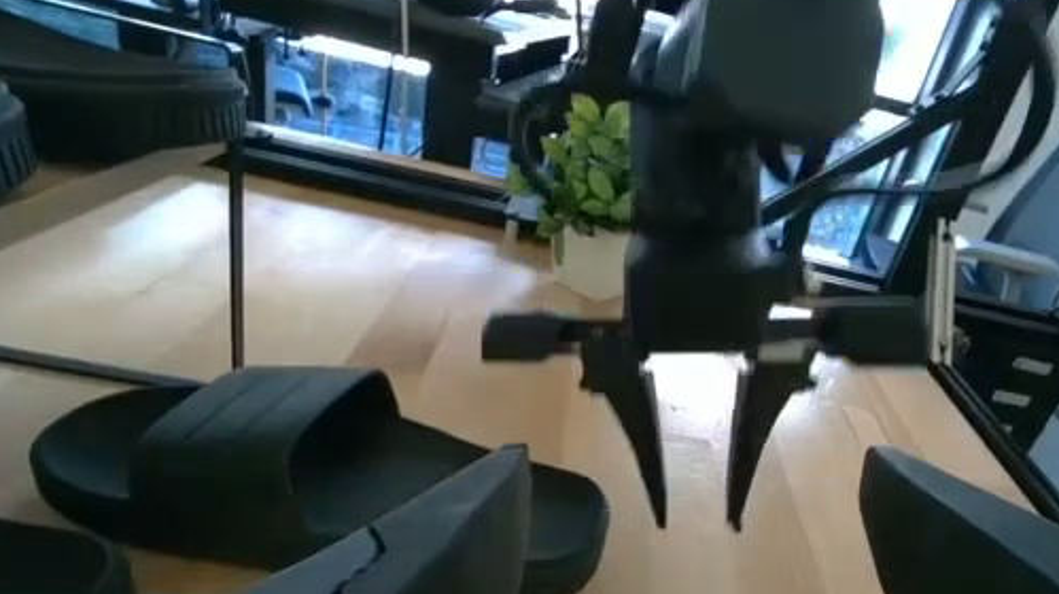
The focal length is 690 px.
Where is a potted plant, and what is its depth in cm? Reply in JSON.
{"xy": [586, 168], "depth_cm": 54.0}
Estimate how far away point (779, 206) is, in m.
0.70
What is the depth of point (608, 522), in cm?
33.5
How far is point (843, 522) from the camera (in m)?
0.41
